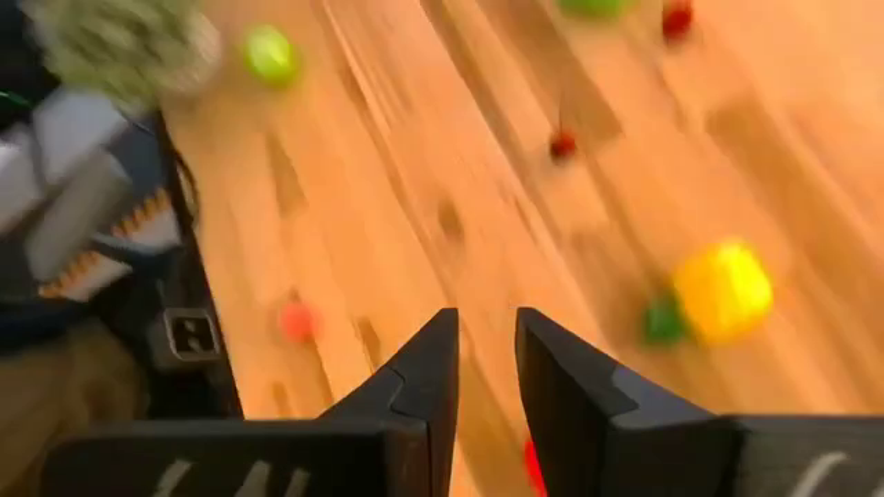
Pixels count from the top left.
**Question:** Quick one: tapping the red ball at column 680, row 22 to move it nearer the green fruit at column 271, row 54. right or left side, as seen in the image?
**Answer:** right

**Question:** Which way could the red ball slide in the image and risk hitting the green fruit at column 271, row 54, left or right?
**Answer:** left

